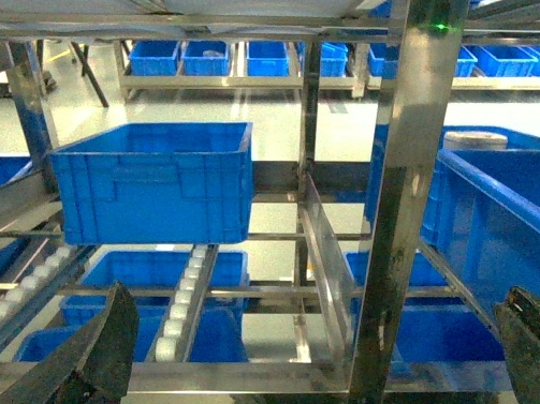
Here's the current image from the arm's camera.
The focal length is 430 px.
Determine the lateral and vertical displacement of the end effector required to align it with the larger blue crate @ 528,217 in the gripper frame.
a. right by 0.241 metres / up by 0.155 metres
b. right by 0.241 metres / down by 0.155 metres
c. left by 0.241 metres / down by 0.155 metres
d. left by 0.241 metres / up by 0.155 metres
b. right by 0.241 metres / down by 0.155 metres
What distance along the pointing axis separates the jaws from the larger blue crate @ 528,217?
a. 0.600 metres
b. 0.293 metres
b. 0.293 metres
